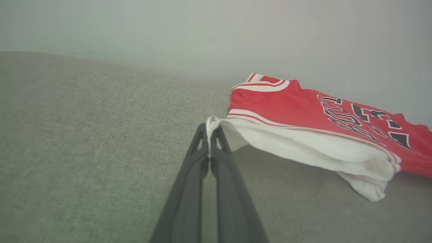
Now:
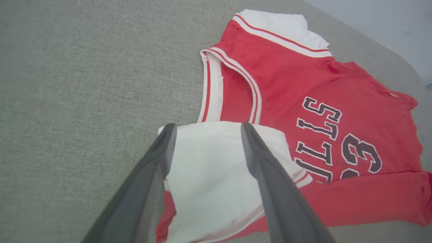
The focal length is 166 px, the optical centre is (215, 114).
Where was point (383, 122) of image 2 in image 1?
out of view
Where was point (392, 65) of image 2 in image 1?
out of view
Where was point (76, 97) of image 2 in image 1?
out of view
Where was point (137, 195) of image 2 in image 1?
on the gripper
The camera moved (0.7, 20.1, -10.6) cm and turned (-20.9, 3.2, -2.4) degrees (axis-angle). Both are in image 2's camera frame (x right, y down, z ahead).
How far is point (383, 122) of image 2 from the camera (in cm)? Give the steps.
Same point in image 1: out of view, so can't triangulate
Depth by eye ≈ 27.6 cm
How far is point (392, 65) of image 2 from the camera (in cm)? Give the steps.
Same point in image 1: out of view, so can't triangulate
Depth by eye ≈ 38.3 cm
